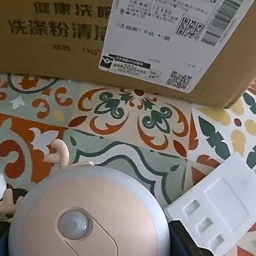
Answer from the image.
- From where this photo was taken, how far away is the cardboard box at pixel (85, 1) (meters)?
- Looks like 0.14m.
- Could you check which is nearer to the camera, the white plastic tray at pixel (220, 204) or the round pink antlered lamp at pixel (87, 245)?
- It's the round pink antlered lamp.
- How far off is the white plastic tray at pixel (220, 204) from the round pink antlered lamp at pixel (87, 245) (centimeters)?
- Roughly 10cm in a straight line.
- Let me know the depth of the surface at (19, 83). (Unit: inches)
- Approximately 8in.
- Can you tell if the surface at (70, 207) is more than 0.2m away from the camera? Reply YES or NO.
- NO
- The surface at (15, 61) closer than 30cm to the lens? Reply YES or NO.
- YES
